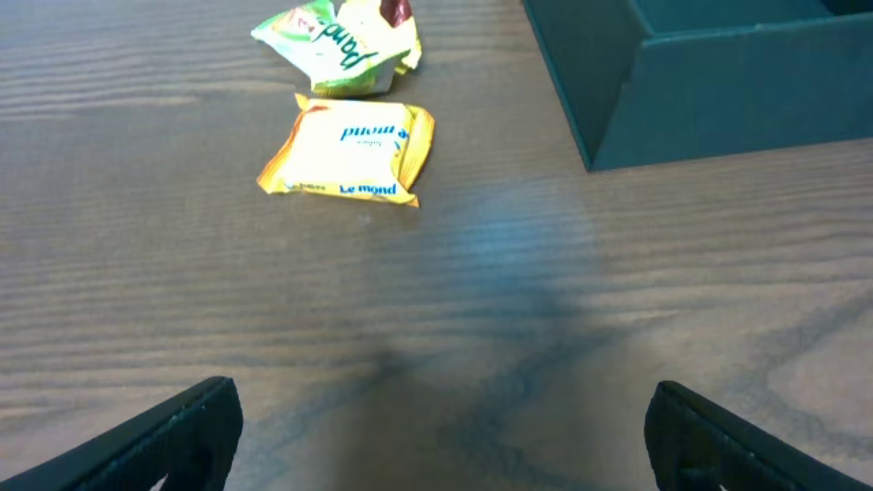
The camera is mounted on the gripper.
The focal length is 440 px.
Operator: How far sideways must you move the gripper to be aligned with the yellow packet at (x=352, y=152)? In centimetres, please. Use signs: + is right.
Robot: -4.2
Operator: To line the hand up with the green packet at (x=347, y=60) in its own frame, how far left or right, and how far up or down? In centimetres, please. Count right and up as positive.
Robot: -4.9, 5.7
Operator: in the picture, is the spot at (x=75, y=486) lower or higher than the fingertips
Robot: lower
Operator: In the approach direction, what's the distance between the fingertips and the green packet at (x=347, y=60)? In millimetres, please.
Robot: 185
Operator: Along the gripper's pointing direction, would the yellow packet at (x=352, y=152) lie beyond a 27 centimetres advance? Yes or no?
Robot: no
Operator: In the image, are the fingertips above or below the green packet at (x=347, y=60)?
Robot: below
